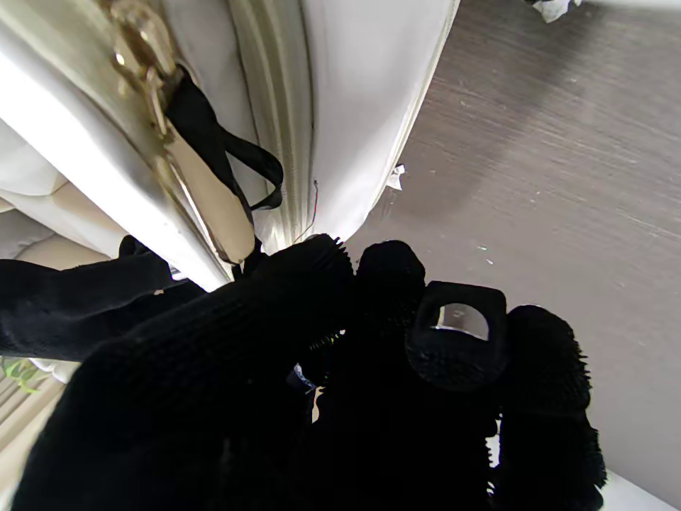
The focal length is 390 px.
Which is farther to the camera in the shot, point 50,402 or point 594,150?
point 50,402

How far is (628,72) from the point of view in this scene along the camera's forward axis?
12.0cm

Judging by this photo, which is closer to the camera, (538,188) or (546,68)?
(546,68)

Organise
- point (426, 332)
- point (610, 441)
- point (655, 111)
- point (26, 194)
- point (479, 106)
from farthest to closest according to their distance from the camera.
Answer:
point (26, 194) > point (610, 441) > point (479, 106) > point (655, 111) > point (426, 332)

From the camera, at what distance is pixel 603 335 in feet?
0.804

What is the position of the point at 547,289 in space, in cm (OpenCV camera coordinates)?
(12.5, 2.1, 23.9)

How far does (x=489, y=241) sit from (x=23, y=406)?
695 millimetres

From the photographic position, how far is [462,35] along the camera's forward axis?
0.455 feet

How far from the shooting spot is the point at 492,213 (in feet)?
0.684

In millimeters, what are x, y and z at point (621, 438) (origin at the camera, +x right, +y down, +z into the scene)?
(275, 180, 382)

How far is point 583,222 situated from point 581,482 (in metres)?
0.125

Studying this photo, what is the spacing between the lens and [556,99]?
0.139m

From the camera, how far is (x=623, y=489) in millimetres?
487

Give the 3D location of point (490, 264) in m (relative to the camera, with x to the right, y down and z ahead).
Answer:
(0.095, 0.006, 0.251)

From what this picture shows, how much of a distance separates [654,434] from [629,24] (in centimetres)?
35.6

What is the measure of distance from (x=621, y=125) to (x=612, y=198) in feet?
0.117

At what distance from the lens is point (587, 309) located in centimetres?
23.2

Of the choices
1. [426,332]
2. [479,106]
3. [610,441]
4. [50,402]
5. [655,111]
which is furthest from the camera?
[50,402]

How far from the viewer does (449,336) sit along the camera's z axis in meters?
0.089

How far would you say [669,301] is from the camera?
0.618ft

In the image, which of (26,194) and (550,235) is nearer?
(550,235)

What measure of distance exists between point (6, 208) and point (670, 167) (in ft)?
3.181
